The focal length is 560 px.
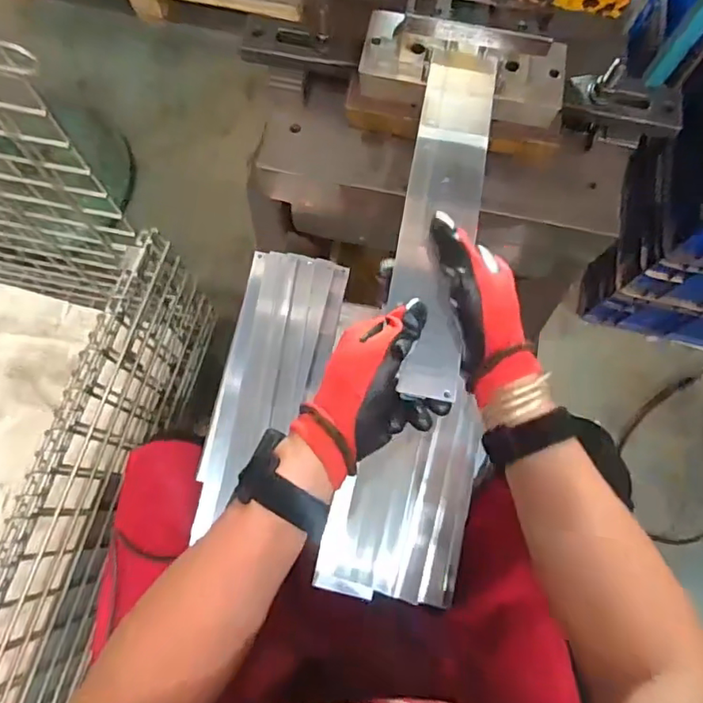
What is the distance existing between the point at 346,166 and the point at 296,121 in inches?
2.68

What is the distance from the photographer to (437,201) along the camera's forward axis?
18.17 inches

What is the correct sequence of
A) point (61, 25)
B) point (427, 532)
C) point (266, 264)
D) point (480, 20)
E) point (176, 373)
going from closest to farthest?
point (480, 20) → point (427, 532) → point (266, 264) → point (176, 373) → point (61, 25)

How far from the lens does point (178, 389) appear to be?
3.218ft

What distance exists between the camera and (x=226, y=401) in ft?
2.025

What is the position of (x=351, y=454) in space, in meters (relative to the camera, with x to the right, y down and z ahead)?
(0.000, 0.068, 0.388)

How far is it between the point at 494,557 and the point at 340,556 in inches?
5.97

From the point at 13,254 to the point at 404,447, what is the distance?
2.453 feet

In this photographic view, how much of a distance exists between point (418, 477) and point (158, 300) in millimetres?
462

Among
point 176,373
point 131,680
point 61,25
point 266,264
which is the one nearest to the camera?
point 131,680

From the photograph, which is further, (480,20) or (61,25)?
(61,25)

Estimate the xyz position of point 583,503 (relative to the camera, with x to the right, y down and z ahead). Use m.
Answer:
(0.153, 0.099, 0.379)

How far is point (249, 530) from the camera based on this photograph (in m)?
0.364

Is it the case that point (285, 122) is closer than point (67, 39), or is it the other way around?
point (285, 122)

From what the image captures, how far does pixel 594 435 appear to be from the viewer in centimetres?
58.2

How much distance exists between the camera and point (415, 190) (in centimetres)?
46.3

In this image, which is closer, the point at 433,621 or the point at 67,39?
the point at 433,621

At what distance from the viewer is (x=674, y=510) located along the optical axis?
3.620 feet

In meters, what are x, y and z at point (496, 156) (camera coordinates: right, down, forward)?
(0.145, -0.197, 0.546)

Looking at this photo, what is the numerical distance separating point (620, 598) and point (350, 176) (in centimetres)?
40.9

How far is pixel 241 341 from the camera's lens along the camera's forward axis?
0.635 meters

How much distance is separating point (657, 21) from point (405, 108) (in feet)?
2.987

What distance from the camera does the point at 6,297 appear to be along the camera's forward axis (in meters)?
1.064
